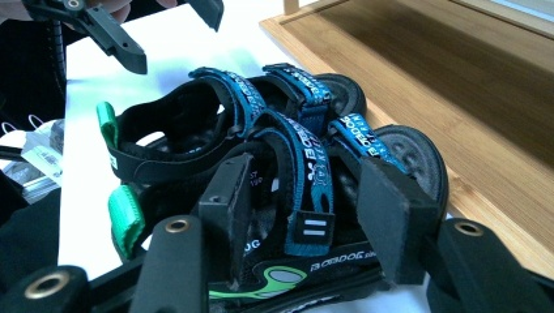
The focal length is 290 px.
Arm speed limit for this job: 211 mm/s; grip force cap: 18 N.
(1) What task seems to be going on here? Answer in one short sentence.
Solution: A gripper seems to be about to pick up the footwear, perhaps to place it on the wooden rack.
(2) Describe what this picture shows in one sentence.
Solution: A black gripper reaches toward a pair of black sandals with blue patterned straps and green heel tabs, sitting on a white surface beside a wooden rack.
(3) The blue strap at (x=307, y=189) closer than the point at (x=429, y=253)?
Solution: No.
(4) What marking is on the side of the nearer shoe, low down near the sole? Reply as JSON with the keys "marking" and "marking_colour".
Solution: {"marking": "brand lettering beside a curved logo shape", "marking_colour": "white lettering with a green logo shape"}
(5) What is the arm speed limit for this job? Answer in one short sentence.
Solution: The arm speed limit is 211 mm/s.
(6) Please report the distance between the lens and the point at (x=79, y=108).
Solution: Approximately 32 cm.
(7) farther from camera: the point at (x=251, y=222) than the point at (x=158, y=154)?
Solution: No.
(8) What's the depth to the point at (x=510, y=115)?
Solution: Approximately 22 cm.
